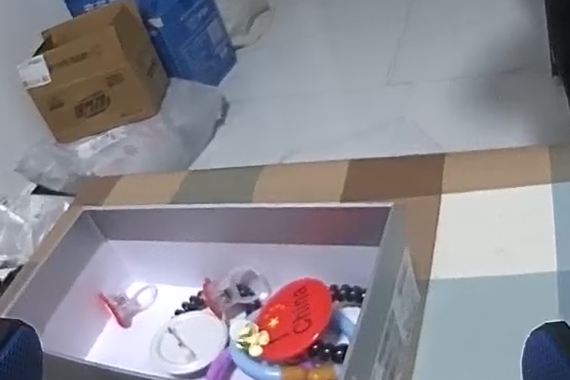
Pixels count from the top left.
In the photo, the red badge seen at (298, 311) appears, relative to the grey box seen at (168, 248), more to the right.
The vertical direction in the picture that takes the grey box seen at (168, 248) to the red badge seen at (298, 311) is down.
